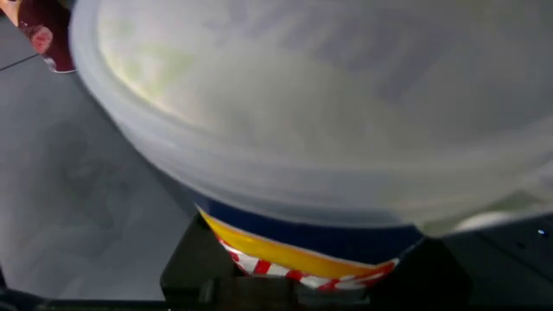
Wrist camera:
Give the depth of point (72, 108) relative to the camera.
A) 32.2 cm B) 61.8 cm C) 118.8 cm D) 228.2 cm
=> A)
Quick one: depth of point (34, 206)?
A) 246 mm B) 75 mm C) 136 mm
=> A)
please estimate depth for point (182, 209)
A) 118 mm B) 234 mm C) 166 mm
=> B)
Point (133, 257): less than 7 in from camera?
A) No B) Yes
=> A)
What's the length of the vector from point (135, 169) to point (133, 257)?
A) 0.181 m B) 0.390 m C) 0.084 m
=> C)
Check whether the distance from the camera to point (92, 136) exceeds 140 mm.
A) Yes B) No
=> A)
